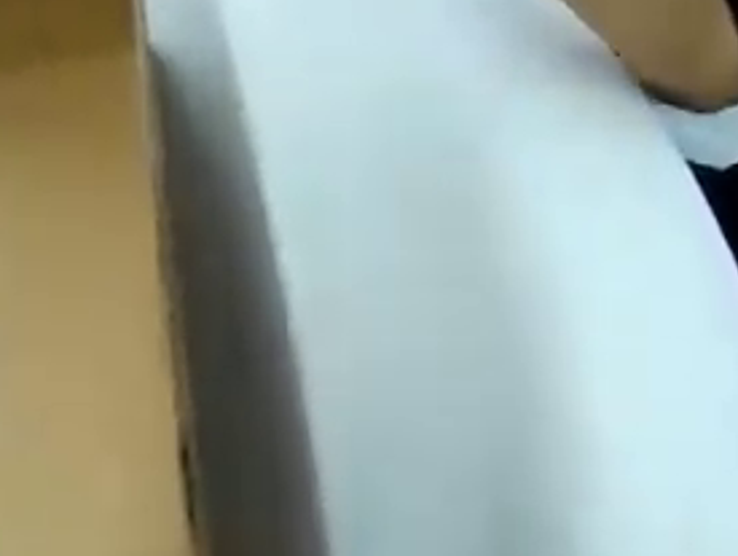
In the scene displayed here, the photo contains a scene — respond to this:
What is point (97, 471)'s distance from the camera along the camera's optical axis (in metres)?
0.11

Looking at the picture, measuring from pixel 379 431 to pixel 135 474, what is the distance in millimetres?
63

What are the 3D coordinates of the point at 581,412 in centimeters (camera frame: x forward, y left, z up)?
(16.3, -6.6, -3.6)

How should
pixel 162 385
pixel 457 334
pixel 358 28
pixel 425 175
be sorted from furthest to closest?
pixel 358 28 > pixel 425 175 > pixel 457 334 > pixel 162 385

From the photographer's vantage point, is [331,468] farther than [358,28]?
No

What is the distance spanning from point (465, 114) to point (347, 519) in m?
0.16

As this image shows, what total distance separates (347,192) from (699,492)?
0.15 m

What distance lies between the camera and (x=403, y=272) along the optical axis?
0.554ft

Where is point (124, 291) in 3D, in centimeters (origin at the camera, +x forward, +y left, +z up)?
(13.7, 6.2, -0.2)

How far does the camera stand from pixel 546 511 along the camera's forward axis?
0.472 feet

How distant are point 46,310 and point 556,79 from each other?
237 millimetres

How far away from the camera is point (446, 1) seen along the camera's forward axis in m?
0.26

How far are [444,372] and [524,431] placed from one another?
2.9cm

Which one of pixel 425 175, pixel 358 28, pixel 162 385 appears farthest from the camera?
pixel 358 28

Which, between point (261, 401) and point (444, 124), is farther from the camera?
point (444, 124)

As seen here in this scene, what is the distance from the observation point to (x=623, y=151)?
0.24m

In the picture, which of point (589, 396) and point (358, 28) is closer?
point (589, 396)

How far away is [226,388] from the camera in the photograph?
0.452 feet

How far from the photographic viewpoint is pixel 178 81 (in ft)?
0.63

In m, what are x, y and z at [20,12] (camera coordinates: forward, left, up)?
(0.161, 0.113, 0.105)

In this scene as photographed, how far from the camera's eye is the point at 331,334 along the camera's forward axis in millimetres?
153

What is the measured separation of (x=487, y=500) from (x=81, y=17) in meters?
0.20

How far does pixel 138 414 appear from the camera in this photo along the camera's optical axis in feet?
0.40
